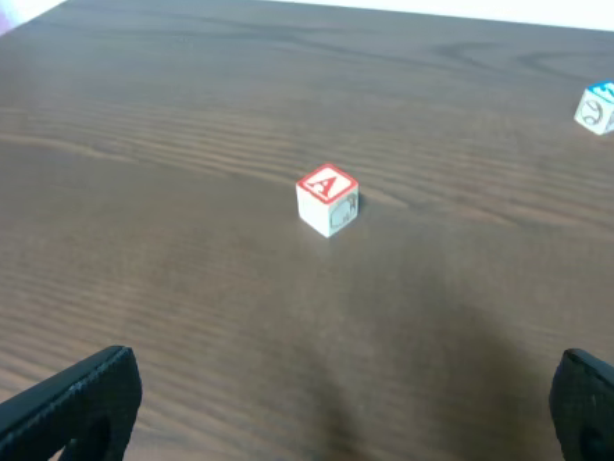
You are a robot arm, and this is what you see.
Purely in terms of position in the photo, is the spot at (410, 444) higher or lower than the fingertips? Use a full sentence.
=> The spot at (410, 444) is lower in the photo.
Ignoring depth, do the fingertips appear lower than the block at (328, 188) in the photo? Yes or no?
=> Yes.
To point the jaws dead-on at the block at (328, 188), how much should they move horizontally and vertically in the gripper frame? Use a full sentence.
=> To center the block at (328, 188) on the tool axis, the gripper moves 0.9 centimetres to the left and 4.1 centimetres down.
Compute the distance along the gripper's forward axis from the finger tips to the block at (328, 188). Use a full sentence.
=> For the fingertips to be even with the block at (328, 188), the arm must advance 19.5 centimetres.
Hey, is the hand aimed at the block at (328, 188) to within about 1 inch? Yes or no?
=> No
